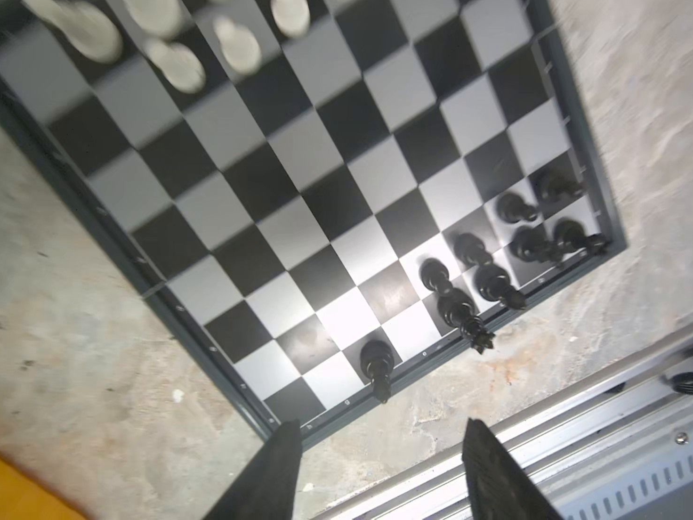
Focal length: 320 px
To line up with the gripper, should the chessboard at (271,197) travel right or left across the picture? right
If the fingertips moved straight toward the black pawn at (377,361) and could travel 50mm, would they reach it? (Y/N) N
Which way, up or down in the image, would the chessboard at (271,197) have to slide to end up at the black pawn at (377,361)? down
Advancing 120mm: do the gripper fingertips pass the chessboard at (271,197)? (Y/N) Y
